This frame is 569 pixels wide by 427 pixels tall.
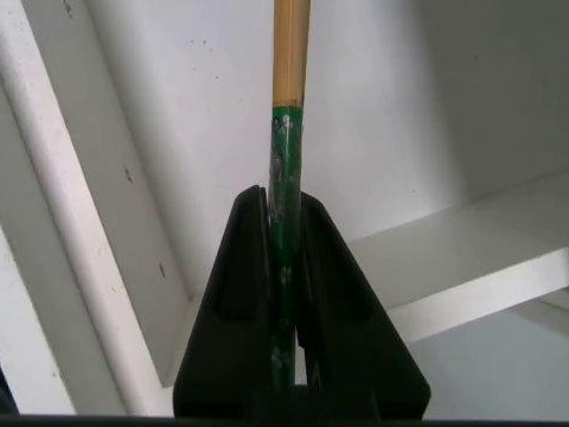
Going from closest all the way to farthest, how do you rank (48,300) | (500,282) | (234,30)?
(48,300)
(500,282)
(234,30)

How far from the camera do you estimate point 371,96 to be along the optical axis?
1.038ft

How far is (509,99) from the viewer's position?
330 millimetres

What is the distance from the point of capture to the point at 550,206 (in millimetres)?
253

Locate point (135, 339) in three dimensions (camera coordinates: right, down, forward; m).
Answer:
(-0.064, 0.055, 0.162)

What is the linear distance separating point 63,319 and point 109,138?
122 mm

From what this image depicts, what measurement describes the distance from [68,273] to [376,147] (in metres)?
0.245

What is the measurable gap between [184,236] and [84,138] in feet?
0.447

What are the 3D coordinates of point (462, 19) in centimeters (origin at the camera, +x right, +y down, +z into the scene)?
(14.2, -15.6, 32.3)

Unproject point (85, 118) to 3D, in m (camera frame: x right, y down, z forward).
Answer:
(-0.102, -0.049, 0.188)

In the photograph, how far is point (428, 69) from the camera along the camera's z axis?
32.2 cm

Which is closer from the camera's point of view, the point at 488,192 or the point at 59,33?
the point at 59,33

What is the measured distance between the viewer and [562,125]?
33.6 cm

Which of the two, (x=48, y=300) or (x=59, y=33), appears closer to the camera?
(x=48, y=300)

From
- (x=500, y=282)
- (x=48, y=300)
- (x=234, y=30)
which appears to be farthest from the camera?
(x=234, y=30)

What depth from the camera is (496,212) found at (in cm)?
27.9

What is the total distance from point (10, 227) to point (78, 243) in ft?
0.109

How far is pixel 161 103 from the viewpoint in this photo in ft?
0.952

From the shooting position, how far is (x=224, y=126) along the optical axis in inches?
11.78

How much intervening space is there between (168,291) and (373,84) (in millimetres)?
223

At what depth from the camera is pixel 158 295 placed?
0.695 feet

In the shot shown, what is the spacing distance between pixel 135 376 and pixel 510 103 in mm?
339

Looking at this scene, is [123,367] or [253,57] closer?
[123,367]
